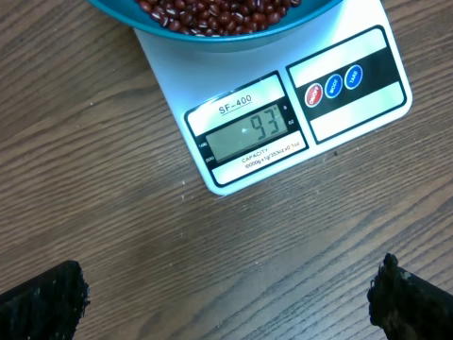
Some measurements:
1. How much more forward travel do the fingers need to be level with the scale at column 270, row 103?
The forward offset of the scale at column 270, row 103 from the gripper's fingertips along the gripper's axis is 13.0 centimeters.
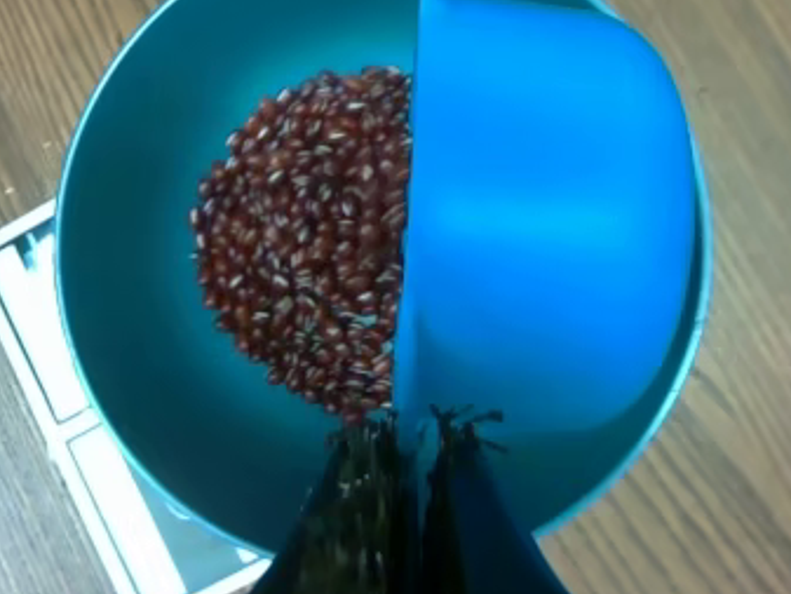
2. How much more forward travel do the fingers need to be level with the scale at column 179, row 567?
The forward offset of the scale at column 179, row 567 from the gripper's fingertips along the gripper's axis is 11.2 centimeters.
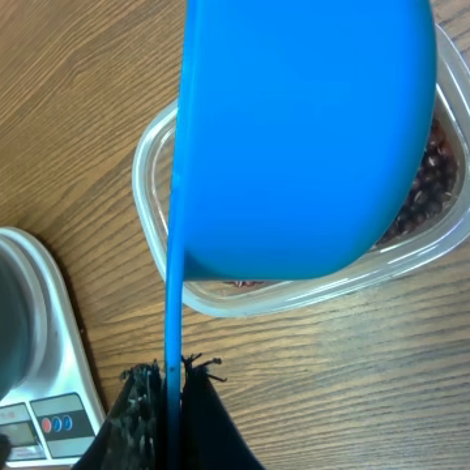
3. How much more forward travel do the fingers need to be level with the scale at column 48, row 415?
The forward offset of the scale at column 48, row 415 from the gripper's fingertips along the gripper's axis is 19.7 centimeters.
